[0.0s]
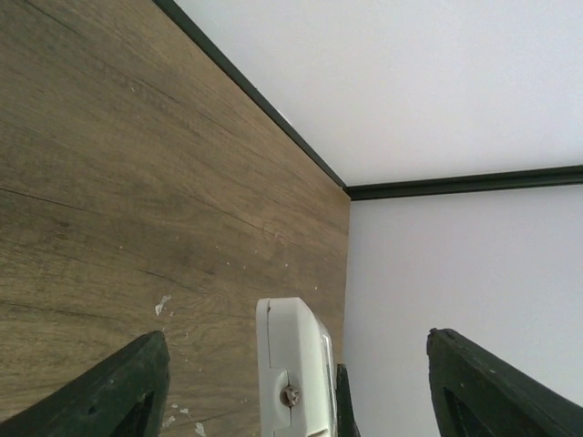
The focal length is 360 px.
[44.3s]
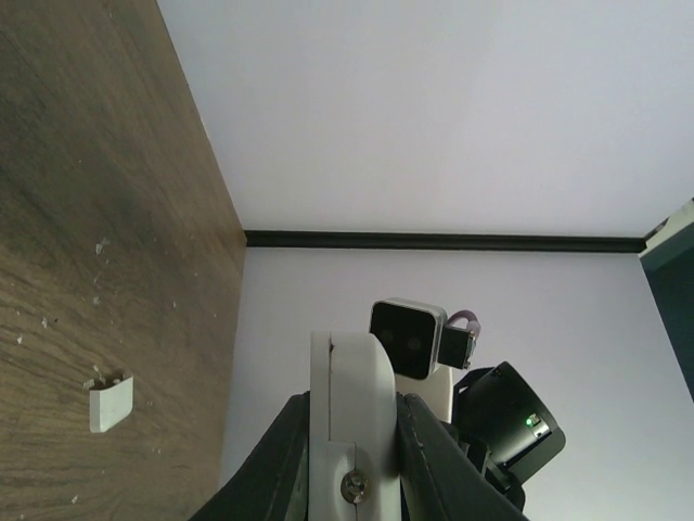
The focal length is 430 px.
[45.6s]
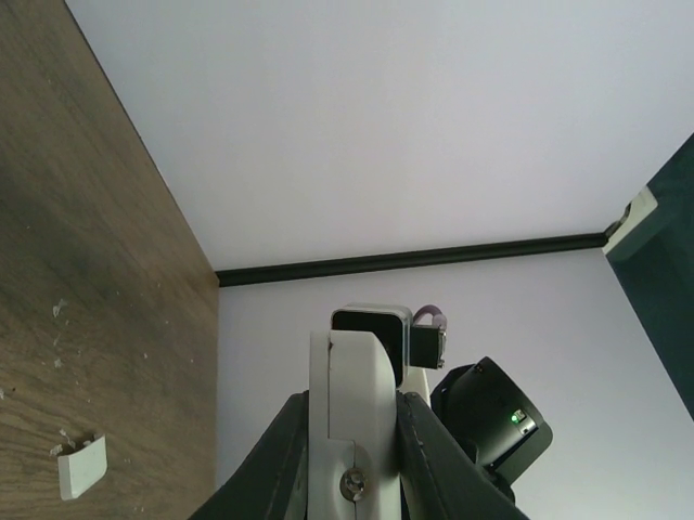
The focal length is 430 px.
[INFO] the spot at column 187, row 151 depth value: 26 in
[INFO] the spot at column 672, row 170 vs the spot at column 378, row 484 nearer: the spot at column 378, row 484
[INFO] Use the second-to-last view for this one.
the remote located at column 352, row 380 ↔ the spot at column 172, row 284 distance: 19 in
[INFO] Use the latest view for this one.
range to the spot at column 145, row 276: 21 in
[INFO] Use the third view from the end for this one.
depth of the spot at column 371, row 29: 16 in
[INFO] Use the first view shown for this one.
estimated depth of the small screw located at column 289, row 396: 4 in
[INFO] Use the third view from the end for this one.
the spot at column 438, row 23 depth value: 16 in
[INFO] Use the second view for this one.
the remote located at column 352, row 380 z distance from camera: 3 in
